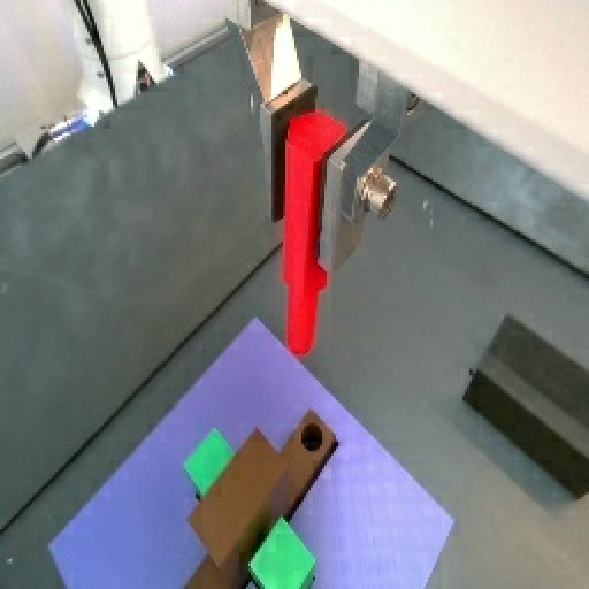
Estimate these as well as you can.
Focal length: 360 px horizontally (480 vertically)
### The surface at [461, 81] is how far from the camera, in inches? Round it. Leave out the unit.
3

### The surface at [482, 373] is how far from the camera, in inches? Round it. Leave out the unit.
14

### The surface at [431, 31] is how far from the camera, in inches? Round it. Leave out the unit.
3

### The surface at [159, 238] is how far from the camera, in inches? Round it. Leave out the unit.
17

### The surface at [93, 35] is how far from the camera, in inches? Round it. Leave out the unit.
18

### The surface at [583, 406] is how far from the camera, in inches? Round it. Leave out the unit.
15

